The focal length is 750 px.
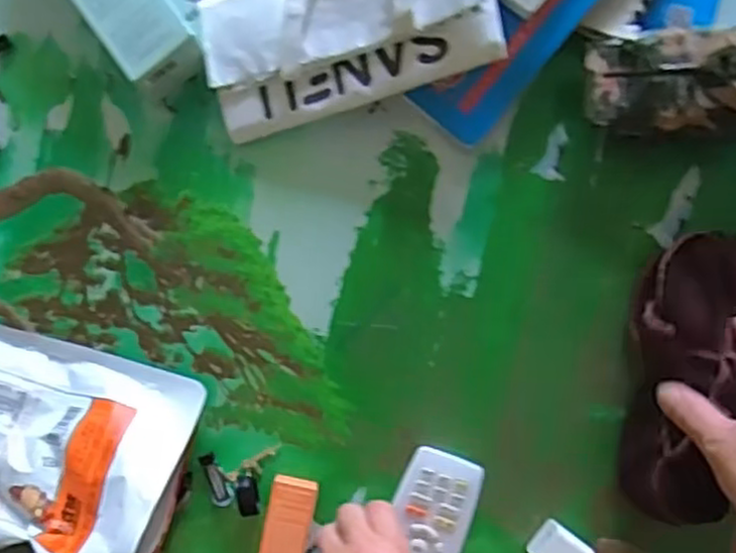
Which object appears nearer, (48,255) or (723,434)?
(723,434)

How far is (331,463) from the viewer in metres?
0.507

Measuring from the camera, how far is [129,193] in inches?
20.44

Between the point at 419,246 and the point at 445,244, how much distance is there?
17mm

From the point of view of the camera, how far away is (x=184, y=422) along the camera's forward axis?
0.477m

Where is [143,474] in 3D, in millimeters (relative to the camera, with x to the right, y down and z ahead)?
(-141, 125, 450)

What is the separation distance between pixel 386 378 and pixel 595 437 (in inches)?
5.77

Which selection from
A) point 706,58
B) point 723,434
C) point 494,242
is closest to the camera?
point 723,434

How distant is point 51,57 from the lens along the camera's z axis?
0.527 metres

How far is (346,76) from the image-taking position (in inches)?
19.40

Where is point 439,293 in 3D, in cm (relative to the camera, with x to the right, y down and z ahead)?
(4.7, 1.4, 52.2)

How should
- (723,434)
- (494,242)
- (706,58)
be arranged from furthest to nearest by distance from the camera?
(494,242)
(706,58)
(723,434)

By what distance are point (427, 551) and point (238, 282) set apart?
22.2 cm

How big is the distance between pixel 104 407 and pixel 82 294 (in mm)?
86

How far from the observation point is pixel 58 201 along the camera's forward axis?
0.519 meters

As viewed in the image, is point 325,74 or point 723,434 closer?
point 723,434

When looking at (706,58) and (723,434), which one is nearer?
(723,434)

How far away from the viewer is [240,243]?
522mm

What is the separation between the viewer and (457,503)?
0.481 m

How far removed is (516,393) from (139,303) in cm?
26.7

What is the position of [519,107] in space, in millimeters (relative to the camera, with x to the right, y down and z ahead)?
(100, -110, 534)

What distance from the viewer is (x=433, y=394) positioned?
0.518 meters

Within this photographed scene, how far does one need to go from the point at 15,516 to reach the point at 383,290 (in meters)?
0.285
